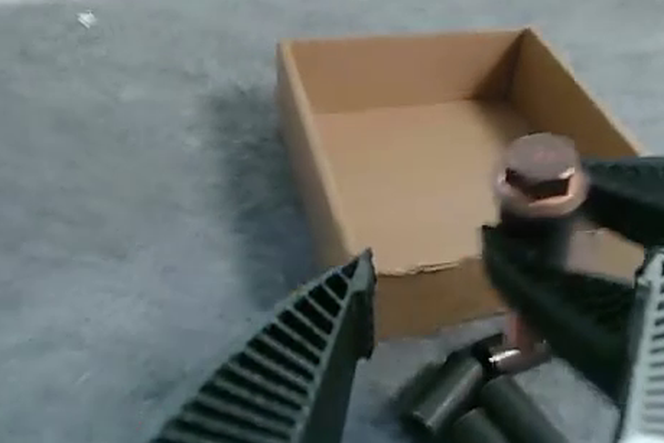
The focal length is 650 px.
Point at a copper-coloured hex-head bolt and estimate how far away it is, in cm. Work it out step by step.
Position in the image: (539, 181)
Endpoints: (495, 175), (585, 175)
Apparent size = 585 − 495 = 90 px
Actual size ≈ 1.8 cm
Depth = focal length × actual size ÷ apparent size = 650 × 1.8 ÷ 90 = 13.0 cm
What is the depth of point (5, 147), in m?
0.33
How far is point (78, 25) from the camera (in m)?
0.41
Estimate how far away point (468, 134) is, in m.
0.39
